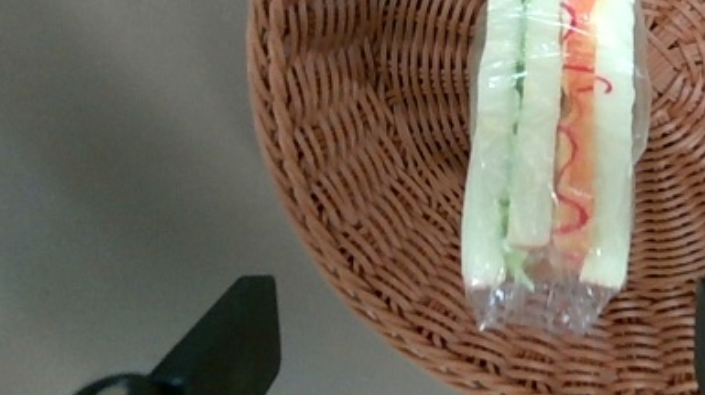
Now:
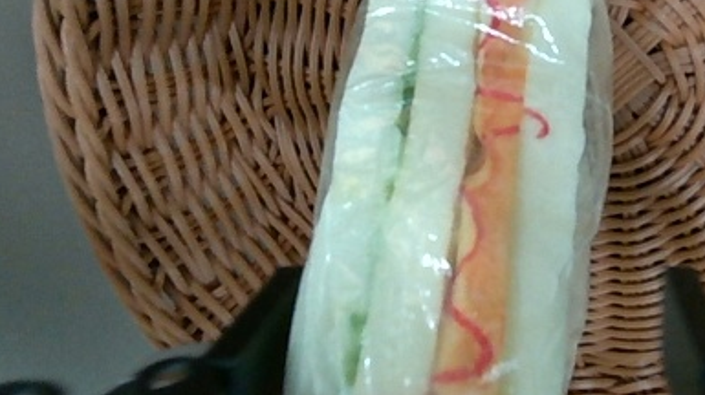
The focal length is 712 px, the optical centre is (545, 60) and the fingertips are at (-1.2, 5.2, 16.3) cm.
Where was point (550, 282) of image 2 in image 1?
[619, 175]
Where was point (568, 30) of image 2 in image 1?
[620, 26]
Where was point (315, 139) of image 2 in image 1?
[425, 120]
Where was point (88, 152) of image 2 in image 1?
[281, 125]
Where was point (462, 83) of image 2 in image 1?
[554, 61]
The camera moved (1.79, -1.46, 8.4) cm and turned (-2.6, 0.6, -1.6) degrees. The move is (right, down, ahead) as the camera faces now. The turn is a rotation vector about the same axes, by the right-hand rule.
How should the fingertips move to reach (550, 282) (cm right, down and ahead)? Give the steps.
In image 1: (619, 175)
Lens distortion: small
With the camera's turn undone = (619, 175) rotated by (2.6, -0.6, 1.6) degrees = (608, 144)
Parallax in y = 144 - 282 = -138 px
Pixels from centre = 144 - 60 = 84 px
Depth = (focal length · move down - pixels from centre · move ahead) / parallax = (712 · (-1.46) - 84 · 8.4) / (-138) = (-1039.52 - 705.6) / (-138) = -1745.12 / (-138) = 12.6 cm
Right of the camera = (x - centre x) · depth / focal length = (550 - 545) · 12.6 / 712 = 0.1 cm
Down from the camera = (y - centre y) · depth / focal length = (282 - 60) · 12.6 / 712 = 3.9 cm
From the fingertips = (right, down, depth) - fingertips = (0.1, 3.9, 12.6) - (-1.2, 5.2, 16.3) = (1.3, -1.3, -3.7) cm
Between the fingers? no
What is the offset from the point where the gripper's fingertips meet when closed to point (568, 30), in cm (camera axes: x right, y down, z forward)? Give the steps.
In image 1: (620, 26)
Lens distortion: small
With the camera's turn undone = (620, 26) rotated by (2.6, -0.6, 1.6) degrees = (614, -4)
Parallax in x = 614 - 568 = 46 px
Pixels from centre = 614 - 545 = 69 px
Depth = (focal length · move right - pixels from centre · move ahead) / parallax = (712 · 1.79 - 69 · 8.4) / 46 = (1274.48 - 579.6) / 46 = 694.88 / 46 = 15.1 cm
Right of the camera = (x - centre x) · depth / focal length = (568 - 545) · 15.1 / 712 = 0.5 cm
Down from the camera = (y - centre y) · depth / focal length = (30 - 60) · 15.1 / 712 = -0.6 cm
From the fingertips = (right, down, depth) - fingertips = (0.5, -0.6, 15.1) - (-1.2, 5.2, 16.3) = (1.7, -5.8, -1.2) cm
Between the fingers? no
